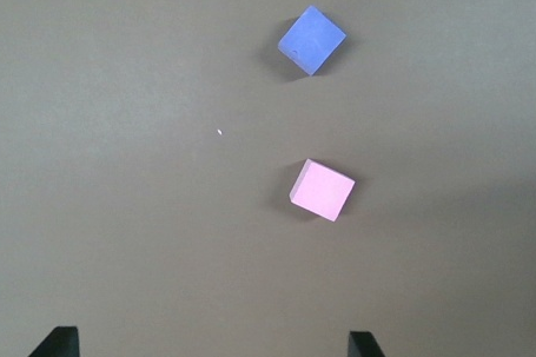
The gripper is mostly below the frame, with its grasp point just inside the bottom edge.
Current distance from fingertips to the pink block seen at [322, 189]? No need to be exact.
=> 0.45 m
